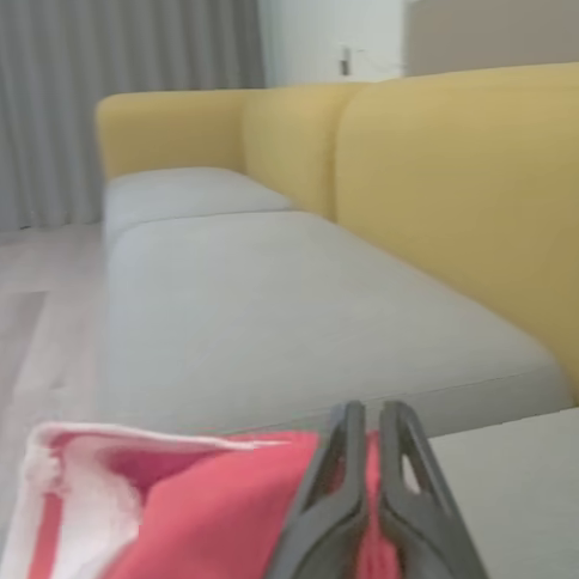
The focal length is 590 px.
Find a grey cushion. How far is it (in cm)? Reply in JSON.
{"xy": [275, 321], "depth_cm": 77.6}
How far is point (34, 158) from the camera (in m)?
3.17
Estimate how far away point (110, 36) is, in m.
3.09
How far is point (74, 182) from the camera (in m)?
3.28
